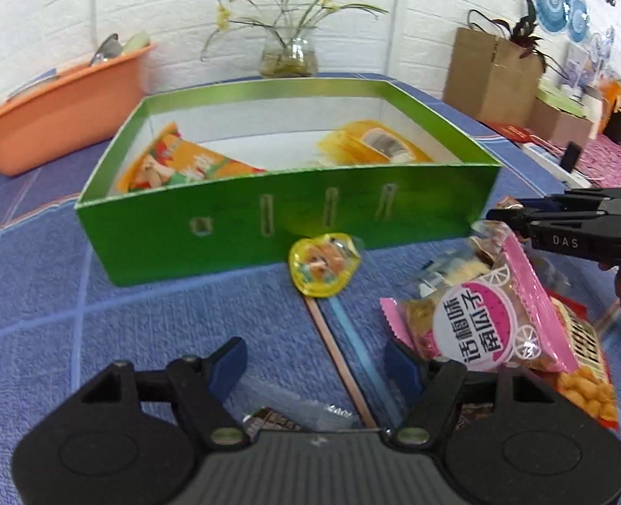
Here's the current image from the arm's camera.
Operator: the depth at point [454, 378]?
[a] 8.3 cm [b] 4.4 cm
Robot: [a] 8.3 cm
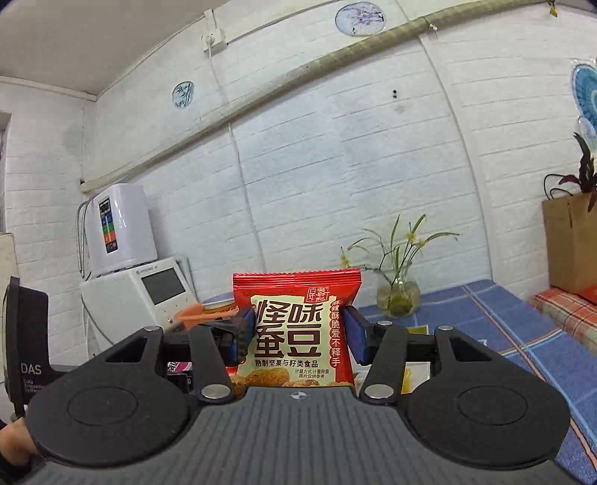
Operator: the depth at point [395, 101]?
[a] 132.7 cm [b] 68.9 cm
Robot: [b] 68.9 cm
